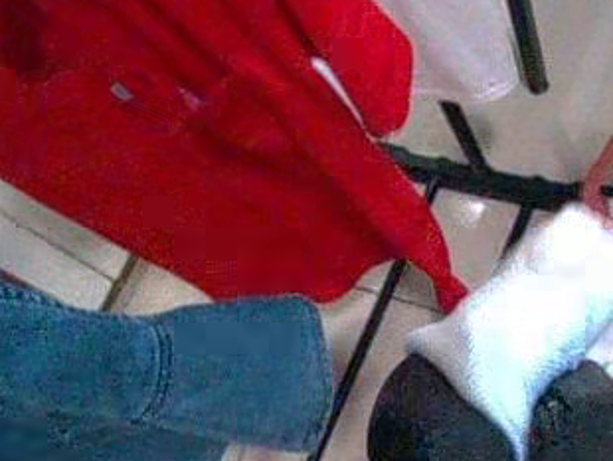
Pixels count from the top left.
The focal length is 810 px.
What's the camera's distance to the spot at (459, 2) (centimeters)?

70

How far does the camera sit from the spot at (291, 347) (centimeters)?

49

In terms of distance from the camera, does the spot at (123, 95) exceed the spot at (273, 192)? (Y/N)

N

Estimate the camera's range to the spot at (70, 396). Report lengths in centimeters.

40

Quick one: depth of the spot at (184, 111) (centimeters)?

55

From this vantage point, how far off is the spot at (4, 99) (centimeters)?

51

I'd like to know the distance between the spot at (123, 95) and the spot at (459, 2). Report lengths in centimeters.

32

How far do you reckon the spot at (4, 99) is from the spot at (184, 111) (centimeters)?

10

